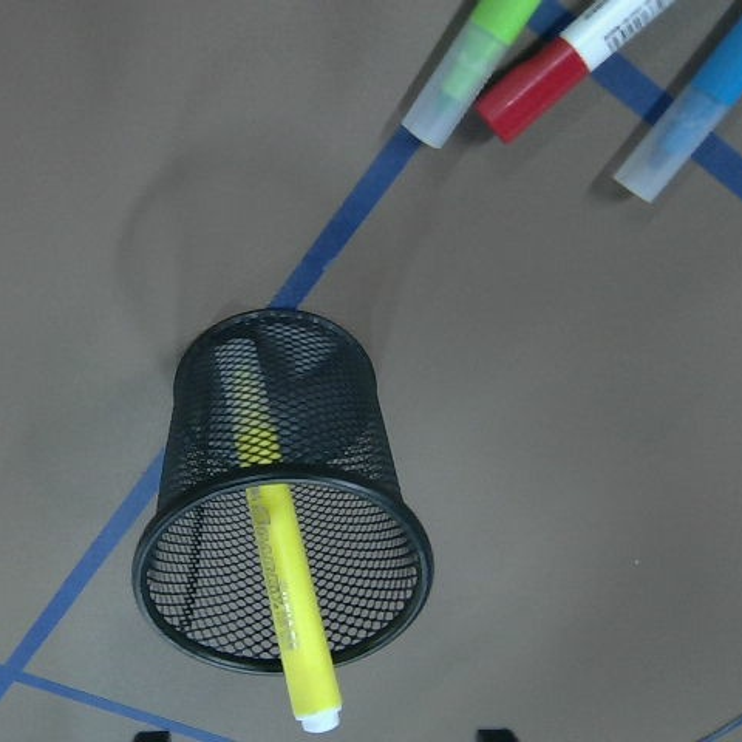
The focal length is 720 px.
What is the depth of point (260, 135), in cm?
23.4
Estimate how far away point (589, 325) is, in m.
0.277
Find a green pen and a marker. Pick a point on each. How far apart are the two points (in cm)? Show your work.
Green pen: at (495, 22), depth ≈ 20.7 cm
Marker: at (736, 62), depth ≈ 21.4 cm
Offset across the image ≈ 7.6 cm
Depth offset = 21.4 - 20.7 = 0.7 cm
Total distance = √(offset across the image² + depth offset²) = √(7.6² + 0.7²) = 7.6 cm
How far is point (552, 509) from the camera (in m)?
0.332
